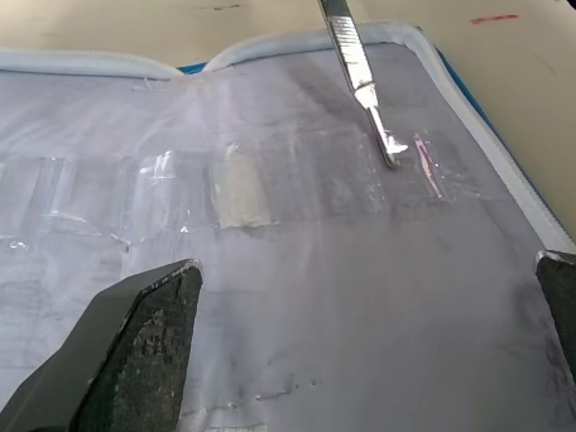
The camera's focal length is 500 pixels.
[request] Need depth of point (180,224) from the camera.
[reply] About 0.120 metres.
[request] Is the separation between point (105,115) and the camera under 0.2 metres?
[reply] Yes.
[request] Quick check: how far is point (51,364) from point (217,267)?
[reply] About 0.049 metres.
